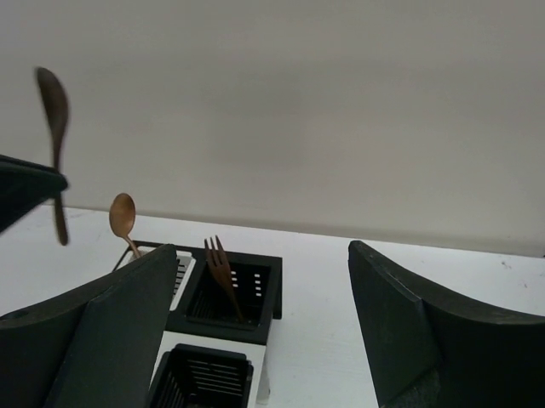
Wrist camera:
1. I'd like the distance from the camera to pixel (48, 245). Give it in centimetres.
58.6 centimetres.
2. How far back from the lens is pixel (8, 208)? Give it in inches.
10.0 inches.
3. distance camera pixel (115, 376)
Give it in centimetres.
9.1 centimetres.
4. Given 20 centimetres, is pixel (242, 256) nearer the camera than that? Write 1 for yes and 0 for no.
0
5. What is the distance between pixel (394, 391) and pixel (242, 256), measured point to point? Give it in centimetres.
30.7 centimetres.
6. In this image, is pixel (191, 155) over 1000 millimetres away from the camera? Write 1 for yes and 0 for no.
0
